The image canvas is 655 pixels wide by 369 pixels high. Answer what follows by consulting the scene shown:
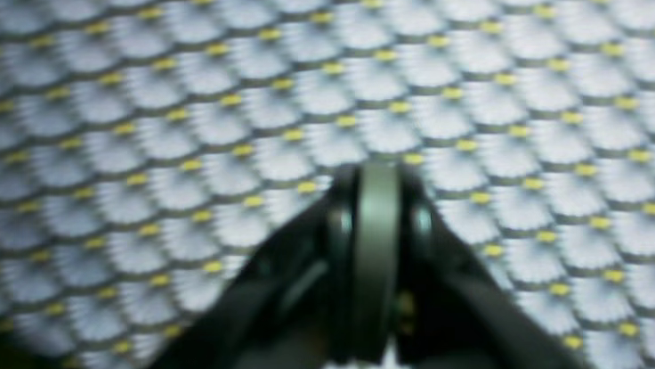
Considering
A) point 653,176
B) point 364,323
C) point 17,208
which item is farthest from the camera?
point 17,208

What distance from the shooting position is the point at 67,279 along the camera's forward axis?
26.4 cm

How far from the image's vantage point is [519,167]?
0.247 m

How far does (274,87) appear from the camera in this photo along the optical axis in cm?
26.5

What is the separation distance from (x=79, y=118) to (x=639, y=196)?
299 millimetres

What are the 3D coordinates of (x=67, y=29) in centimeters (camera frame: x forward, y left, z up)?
(28.0, 14.0, 8.3)

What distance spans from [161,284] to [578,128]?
0.767 feet

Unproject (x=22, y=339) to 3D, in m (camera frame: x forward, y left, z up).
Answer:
(0.262, 0.161, -0.083)

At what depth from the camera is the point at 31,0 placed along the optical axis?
0.932 ft

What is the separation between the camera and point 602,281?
23.6 cm

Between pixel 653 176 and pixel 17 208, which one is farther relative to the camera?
pixel 17 208

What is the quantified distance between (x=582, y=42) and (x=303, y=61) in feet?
0.486

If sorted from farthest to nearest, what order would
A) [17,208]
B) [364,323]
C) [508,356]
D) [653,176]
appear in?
1. [17,208]
2. [653,176]
3. [364,323]
4. [508,356]

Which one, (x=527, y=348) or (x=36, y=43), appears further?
(x=36, y=43)

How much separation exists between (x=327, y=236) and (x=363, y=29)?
19.3 centimetres

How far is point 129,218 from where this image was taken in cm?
26.5

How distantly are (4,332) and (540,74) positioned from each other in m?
0.315

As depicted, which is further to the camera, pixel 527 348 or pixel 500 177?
pixel 500 177

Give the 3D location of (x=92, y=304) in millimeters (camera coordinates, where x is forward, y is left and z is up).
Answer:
(261, 124, -64)

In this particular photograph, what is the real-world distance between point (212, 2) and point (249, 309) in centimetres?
23.4

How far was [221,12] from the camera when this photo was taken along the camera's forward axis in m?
0.272

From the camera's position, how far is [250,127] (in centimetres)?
26.4

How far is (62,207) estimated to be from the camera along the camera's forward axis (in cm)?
26.9
